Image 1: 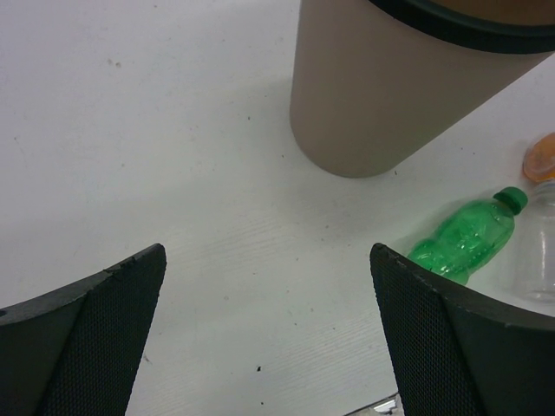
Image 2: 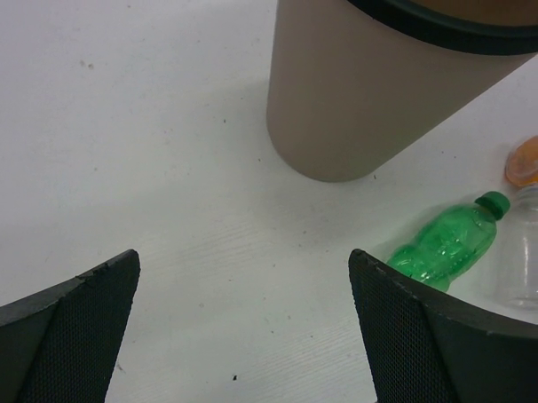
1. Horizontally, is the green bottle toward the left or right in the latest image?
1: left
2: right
2
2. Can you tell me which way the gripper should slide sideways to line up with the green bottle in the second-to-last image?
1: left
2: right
2
